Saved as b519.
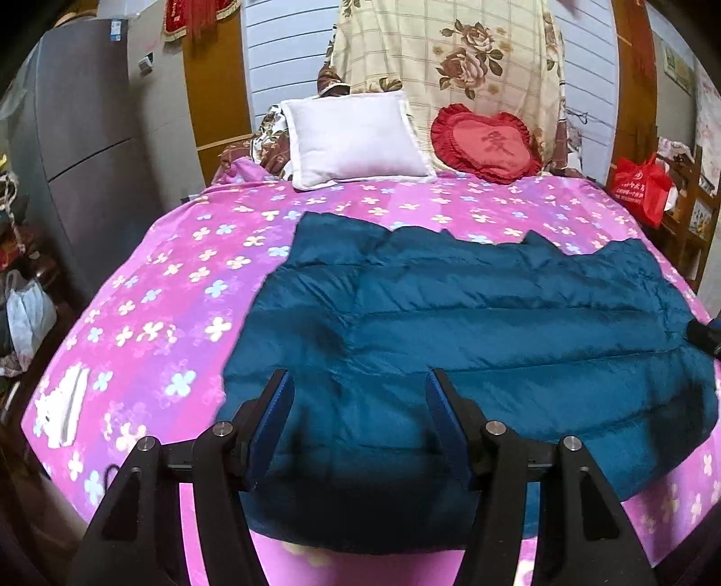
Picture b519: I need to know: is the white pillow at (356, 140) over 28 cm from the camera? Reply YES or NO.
YES

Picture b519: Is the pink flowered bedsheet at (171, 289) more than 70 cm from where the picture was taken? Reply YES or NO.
NO

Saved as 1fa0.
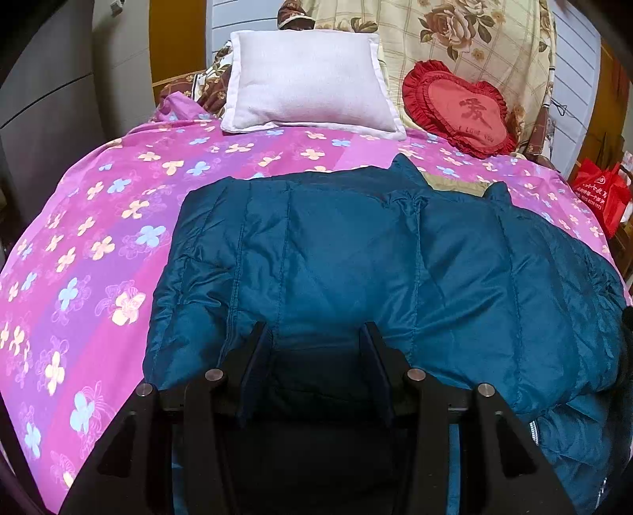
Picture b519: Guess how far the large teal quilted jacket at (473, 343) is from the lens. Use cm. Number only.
17.6

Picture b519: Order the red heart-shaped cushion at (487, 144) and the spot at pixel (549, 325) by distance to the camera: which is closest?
spot at pixel (549, 325)

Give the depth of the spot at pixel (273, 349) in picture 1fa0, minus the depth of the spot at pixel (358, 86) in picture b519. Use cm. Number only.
-61.9

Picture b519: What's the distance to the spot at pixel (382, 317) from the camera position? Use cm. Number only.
21.3

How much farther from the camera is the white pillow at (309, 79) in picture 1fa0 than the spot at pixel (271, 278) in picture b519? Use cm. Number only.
18.0

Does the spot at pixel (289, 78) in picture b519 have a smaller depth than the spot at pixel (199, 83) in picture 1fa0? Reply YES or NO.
NO

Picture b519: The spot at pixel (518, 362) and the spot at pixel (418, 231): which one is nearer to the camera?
spot at pixel (518, 362)

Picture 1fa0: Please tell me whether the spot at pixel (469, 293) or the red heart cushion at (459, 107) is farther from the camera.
red heart cushion at (459, 107)

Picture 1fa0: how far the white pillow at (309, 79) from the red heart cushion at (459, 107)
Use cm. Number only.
49.2

